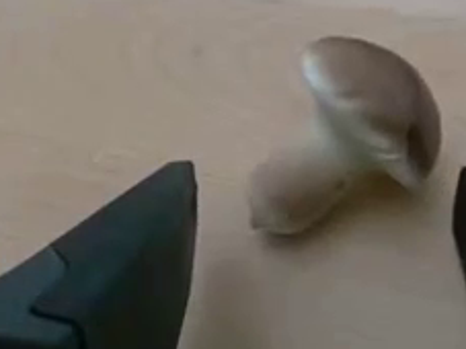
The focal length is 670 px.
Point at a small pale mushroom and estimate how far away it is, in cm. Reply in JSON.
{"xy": [376, 126], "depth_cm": 10.6}
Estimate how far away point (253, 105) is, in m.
0.136
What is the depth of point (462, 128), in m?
0.122
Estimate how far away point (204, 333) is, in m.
0.107
